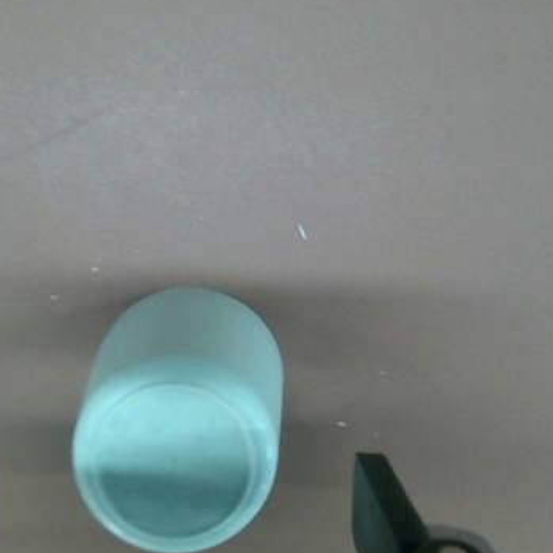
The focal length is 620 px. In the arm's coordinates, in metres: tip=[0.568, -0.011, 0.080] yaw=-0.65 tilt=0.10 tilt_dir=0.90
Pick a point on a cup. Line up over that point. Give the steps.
Cup: at (175, 447)
Going straight down, the gripper lands at: (179, 468)
Error right in the image ≈ -0.001 m
Error up in the image ≈ 0.006 m
Image right, in the arm's axes = (cos(yaw), sin(yaw)) = (cos(-0.65), sin(-0.65)) = (0.796, -0.605)
Image up, in the arm's axes = (-sin(yaw), cos(yaw)) = (0.605, 0.796)
Move = error right × image right + error up × image up = -0.001 × (0.796, -0.605) + 0.006 × (0.605, 0.796) = (0.003, 0.005) m
Target = tip + move = (0.568, -0.011) + (0.003, 0.005) = (0.571, -0.006) m
Distance to move = √(0.003² + 0.005²) = 0.006 m
Lined up before the move (within 0.02 m)? 0.006 < 0.02, so yes
